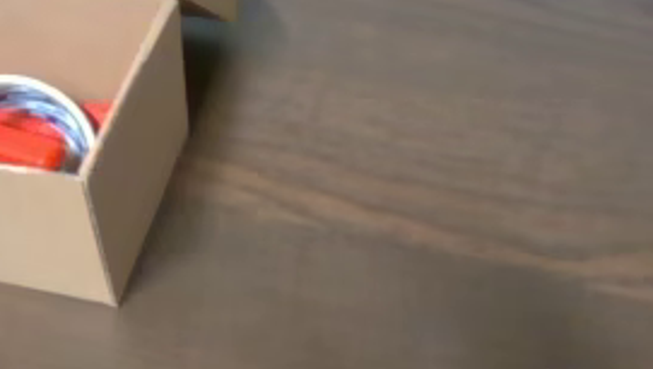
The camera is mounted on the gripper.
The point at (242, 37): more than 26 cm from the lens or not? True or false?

True

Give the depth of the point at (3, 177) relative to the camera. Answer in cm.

31.8 cm

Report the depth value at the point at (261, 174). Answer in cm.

46.2 cm

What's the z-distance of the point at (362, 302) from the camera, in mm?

406 mm

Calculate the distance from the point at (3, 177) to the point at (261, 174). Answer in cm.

17.4 cm

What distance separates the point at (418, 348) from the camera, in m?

0.391 m

